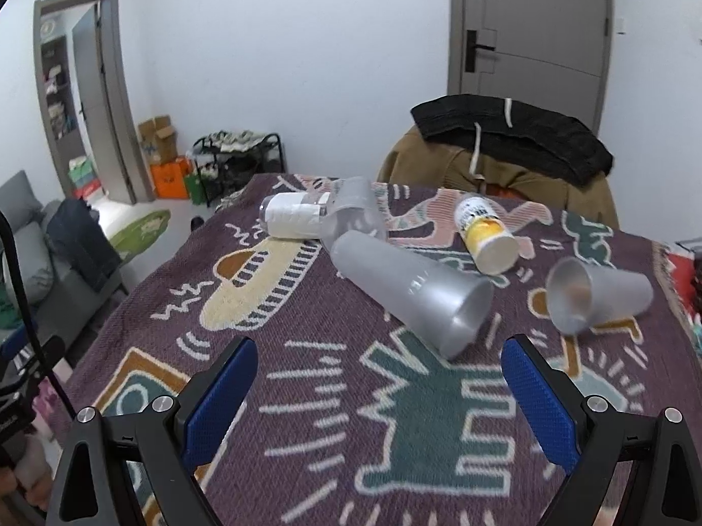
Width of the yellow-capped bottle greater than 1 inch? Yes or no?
Yes

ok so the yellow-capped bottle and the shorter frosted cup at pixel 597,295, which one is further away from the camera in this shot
yellow-capped bottle

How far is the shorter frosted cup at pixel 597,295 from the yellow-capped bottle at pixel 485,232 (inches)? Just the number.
6

